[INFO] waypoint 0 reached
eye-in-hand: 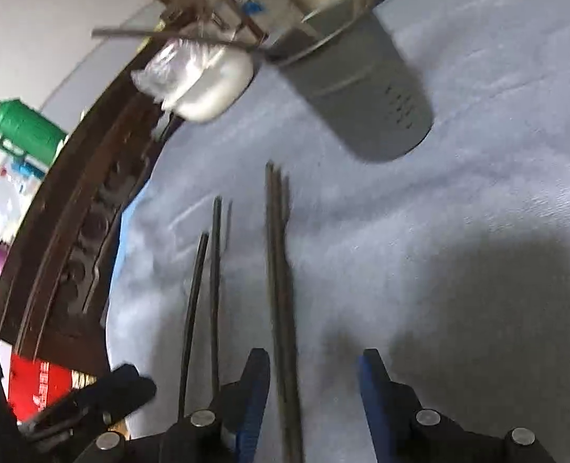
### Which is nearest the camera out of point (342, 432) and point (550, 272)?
Point (550, 272)

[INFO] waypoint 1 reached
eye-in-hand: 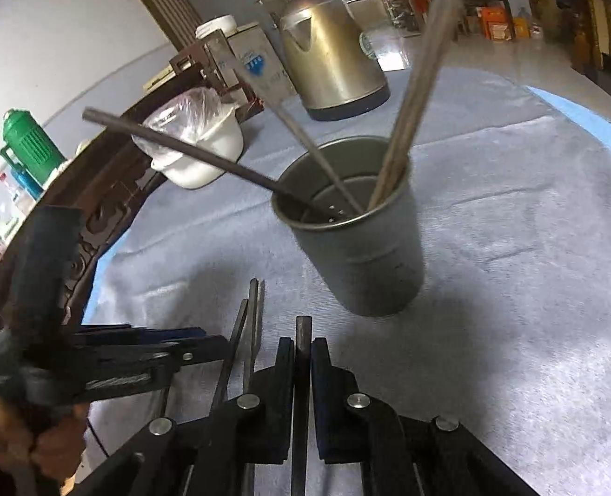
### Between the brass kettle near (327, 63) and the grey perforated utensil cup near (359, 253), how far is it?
361 mm

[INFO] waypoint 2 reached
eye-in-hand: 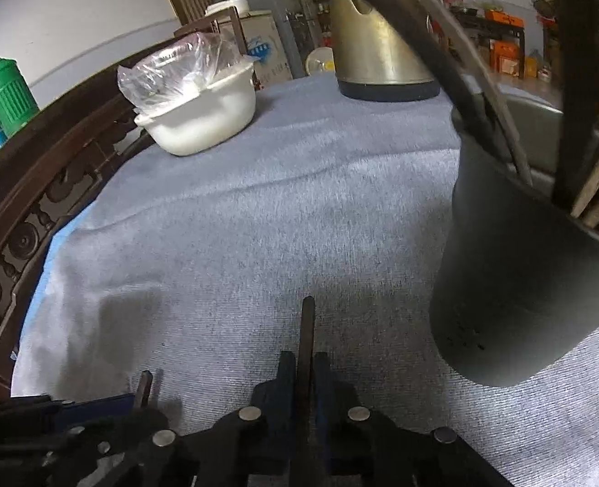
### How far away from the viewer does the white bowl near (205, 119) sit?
311 mm

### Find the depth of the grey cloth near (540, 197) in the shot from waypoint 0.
129 mm

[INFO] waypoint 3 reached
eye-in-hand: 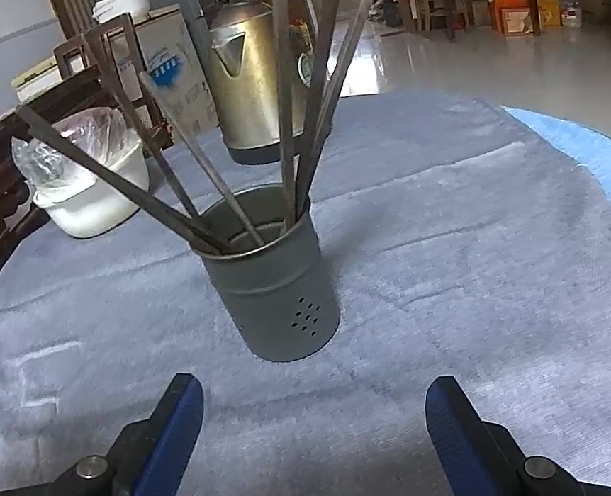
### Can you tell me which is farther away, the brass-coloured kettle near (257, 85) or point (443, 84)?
Point (443, 84)

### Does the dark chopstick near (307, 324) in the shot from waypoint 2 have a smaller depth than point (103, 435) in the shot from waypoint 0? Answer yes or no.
No

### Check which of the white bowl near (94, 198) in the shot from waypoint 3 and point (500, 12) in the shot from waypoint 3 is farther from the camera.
Point (500, 12) in the shot from waypoint 3

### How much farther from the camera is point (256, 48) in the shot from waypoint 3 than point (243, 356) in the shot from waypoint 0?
302 mm

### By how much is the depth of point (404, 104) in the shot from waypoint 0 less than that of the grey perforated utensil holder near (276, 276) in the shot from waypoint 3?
75 mm

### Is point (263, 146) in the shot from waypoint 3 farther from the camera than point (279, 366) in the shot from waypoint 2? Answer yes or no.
Yes

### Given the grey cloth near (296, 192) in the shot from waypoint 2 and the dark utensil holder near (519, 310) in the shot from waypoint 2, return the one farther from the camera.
The grey cloth

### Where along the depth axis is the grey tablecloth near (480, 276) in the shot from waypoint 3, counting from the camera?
319 mm

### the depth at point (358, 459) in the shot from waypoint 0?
128 mm

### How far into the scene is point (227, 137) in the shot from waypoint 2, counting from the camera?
350 mm

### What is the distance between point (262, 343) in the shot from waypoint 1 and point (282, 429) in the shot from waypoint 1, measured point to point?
160 mm

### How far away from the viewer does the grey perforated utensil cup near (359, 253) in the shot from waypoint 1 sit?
145 mm

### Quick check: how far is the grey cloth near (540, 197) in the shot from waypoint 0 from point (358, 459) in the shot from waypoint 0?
165 mm

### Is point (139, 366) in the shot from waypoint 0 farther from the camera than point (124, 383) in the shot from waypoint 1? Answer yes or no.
Yes

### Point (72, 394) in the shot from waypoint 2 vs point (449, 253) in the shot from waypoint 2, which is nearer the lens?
Point (449, 253) in the shot from waypoint 2

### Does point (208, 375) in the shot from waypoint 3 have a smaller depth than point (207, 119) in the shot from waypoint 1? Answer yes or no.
Yes

